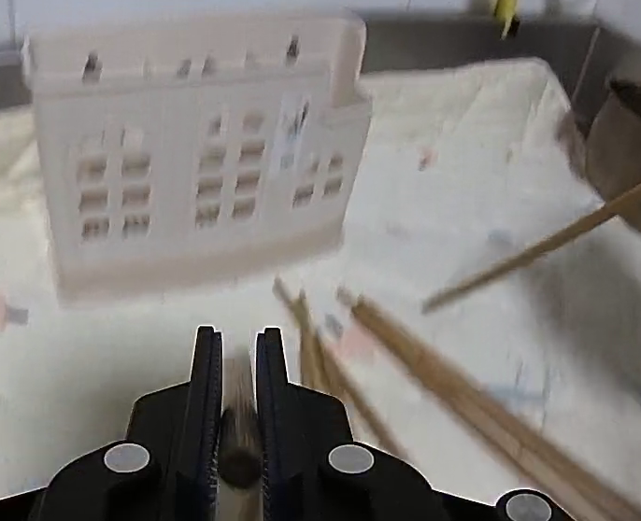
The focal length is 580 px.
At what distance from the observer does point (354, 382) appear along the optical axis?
31.1cm

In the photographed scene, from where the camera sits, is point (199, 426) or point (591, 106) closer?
point (199, 426)

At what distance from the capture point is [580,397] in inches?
12.84

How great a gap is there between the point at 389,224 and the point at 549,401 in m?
0.174

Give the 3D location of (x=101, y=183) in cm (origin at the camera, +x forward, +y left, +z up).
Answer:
(26.6, 10.7, 3.7)

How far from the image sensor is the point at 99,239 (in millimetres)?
290

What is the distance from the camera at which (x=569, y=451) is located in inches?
11.65

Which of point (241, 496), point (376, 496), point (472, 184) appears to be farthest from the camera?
point (472, 184)

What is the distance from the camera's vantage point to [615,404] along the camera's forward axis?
325 millimetres

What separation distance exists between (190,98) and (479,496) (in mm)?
243

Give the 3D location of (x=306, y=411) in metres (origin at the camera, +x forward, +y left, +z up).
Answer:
(0.095, 0.002, -0.025)

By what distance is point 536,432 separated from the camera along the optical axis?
0.991 feet

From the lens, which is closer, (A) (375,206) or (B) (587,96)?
(A) (375,206)

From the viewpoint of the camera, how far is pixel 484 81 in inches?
20.88

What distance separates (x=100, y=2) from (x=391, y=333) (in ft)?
0.919

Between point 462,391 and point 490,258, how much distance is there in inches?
5.13

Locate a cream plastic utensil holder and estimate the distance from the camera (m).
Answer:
(196,166), 0.283 m

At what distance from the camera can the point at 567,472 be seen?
283 millimetres
